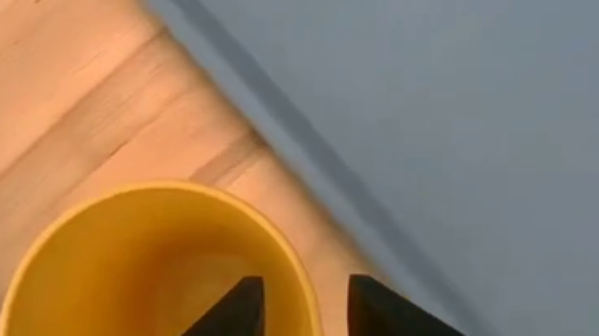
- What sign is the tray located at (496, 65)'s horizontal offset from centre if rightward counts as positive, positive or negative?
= positive
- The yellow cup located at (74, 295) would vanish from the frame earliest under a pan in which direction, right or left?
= right
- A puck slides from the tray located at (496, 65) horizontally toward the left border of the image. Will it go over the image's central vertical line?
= yes
